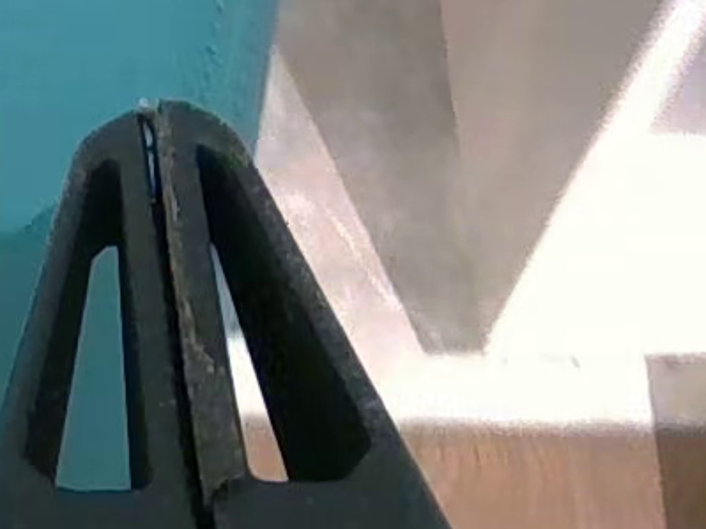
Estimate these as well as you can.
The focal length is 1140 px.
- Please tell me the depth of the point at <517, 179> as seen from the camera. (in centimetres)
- about 69.2 cm
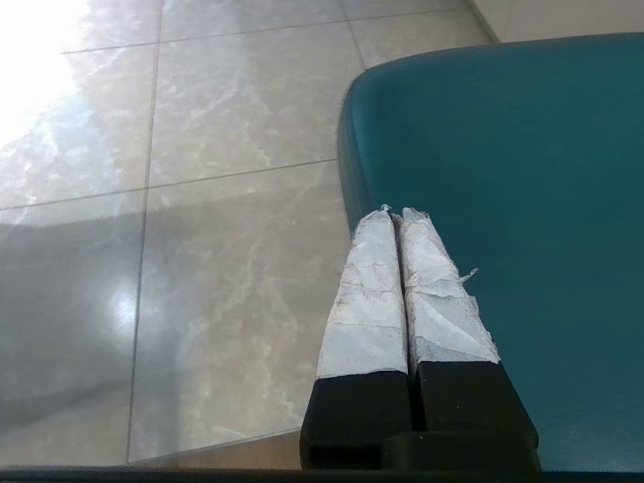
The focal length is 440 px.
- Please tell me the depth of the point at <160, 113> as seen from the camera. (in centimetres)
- about 125.2 cm
